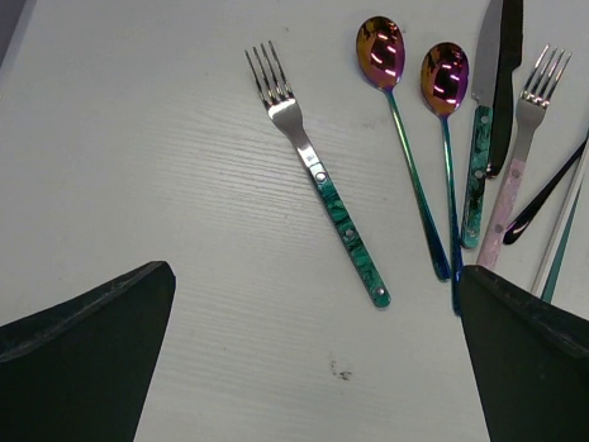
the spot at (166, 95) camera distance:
376 mm
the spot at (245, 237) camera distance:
356 mm
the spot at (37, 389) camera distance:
87 mm
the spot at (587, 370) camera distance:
72 mm
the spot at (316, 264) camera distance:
353 mm
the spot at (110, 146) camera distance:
367 mm
